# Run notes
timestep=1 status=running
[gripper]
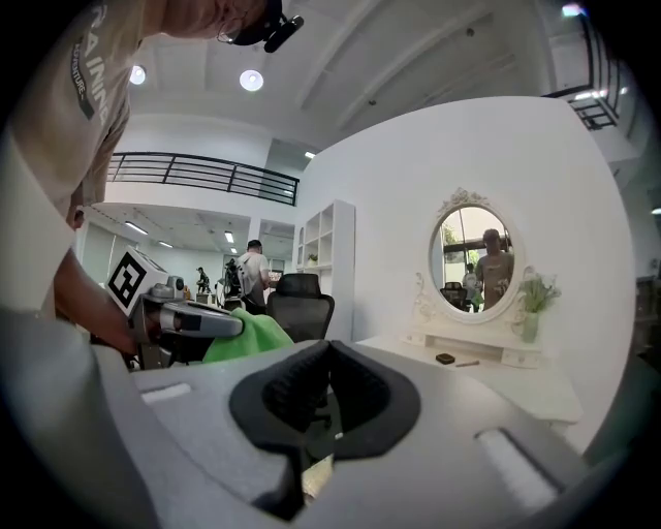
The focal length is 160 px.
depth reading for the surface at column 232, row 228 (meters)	3.69
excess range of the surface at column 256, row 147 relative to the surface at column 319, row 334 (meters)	2.14
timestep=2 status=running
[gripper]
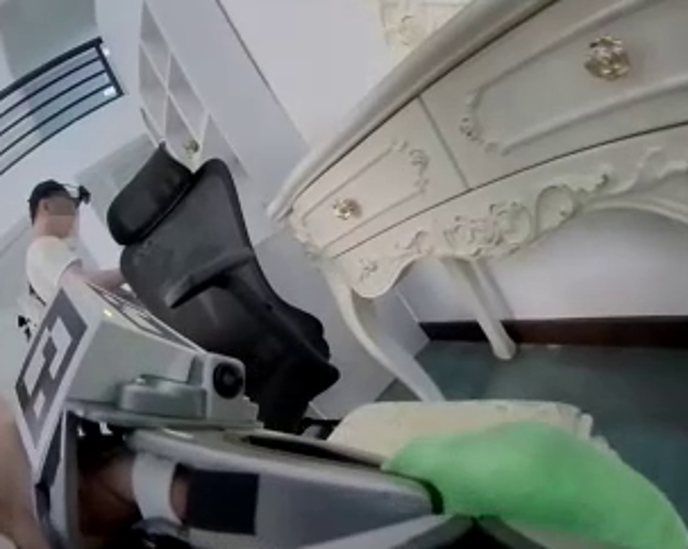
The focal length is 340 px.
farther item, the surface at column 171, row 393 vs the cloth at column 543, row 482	surface at column 171, row 393
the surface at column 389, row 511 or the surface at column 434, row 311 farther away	surface at column 434, row 311
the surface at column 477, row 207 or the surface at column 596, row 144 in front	surface at column 596, row 144
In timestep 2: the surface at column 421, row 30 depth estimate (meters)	0.72
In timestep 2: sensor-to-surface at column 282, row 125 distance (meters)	1.41
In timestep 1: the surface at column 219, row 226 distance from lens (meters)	3.51
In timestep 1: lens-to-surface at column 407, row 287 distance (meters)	0.99
